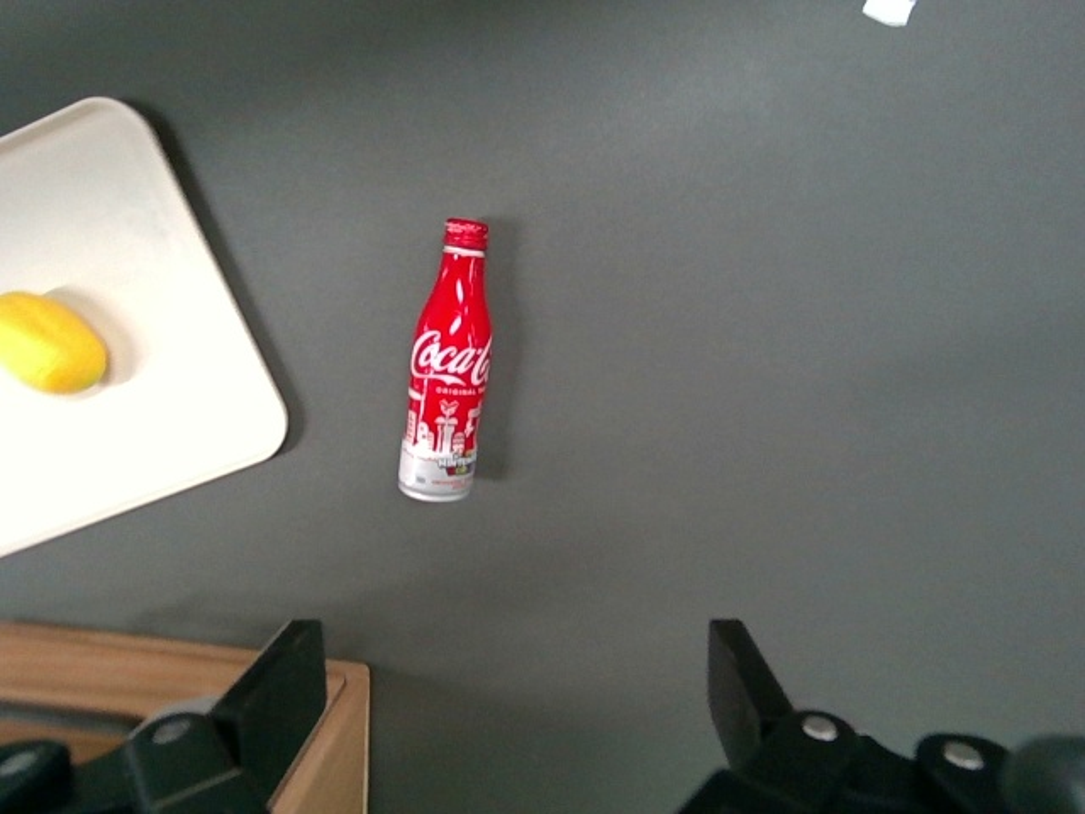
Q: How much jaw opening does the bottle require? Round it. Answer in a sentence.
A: The span of the bottle from edge to edge is 5 cm.
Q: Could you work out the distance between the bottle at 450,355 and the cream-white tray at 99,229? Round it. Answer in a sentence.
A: The vector from the bottle at 450,355 to the cream-white tray at 99,229 has a length of 27 cm.
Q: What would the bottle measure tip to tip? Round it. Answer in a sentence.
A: Measured end to end, the bottle is approximately 19 cm.
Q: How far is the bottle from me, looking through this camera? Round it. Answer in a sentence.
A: The bottle appears at a camera distance of 42 cm.
